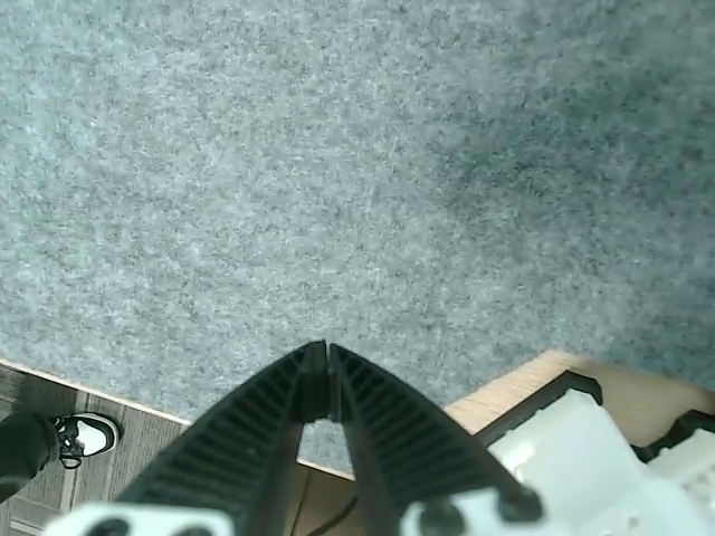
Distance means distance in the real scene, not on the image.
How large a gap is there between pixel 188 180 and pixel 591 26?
0.16 meters

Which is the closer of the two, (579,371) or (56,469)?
(579,371)

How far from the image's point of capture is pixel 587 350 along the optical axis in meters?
0.20

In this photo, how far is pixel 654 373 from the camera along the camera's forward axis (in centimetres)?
20.5

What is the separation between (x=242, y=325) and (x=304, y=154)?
80mm

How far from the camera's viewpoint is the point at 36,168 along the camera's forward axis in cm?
21.2

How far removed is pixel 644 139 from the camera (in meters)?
0.18

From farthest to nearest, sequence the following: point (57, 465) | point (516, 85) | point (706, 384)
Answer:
point (57, 465) → point (706, 384) → point (516, 85)

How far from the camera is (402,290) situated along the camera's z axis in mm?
209

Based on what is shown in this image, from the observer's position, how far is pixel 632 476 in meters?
0.18

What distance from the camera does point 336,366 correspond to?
0.12 meters

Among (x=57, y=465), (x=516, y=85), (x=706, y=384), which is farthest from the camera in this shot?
(x=57, y=465)

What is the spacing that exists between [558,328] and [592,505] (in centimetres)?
6.5

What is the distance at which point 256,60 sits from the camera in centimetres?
18.9

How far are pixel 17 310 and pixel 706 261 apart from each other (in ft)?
0.96

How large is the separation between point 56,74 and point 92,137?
27 mm

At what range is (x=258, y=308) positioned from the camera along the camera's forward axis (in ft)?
0.72

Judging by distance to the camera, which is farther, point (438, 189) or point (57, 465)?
point (57, 465)

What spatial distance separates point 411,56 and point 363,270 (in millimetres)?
83

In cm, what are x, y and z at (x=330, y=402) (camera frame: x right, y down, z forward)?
(-0.6, 3.2, 12.0)

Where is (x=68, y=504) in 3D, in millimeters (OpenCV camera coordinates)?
(-672, 551, 1184)

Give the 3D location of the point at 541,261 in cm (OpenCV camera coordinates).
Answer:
(7.3, -0.3, 19.8)
